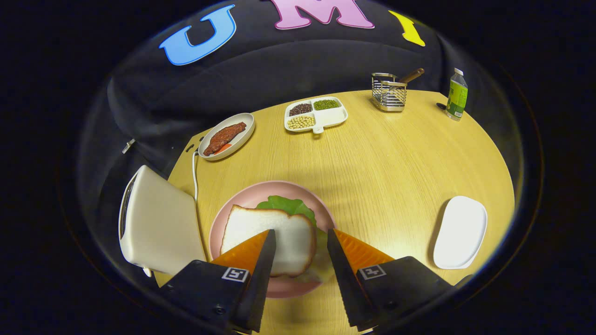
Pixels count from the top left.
Along the camera's viewing axis, the pink plate at (242, 200) is 23.5 centimeters out.
Between the pink plate at (242, 200) and the point at (352, 272), the distance is 21.0 centimeters.
From where the picture was taken, the leafy greens at (291, 204) is about 20.6 centimeters away.
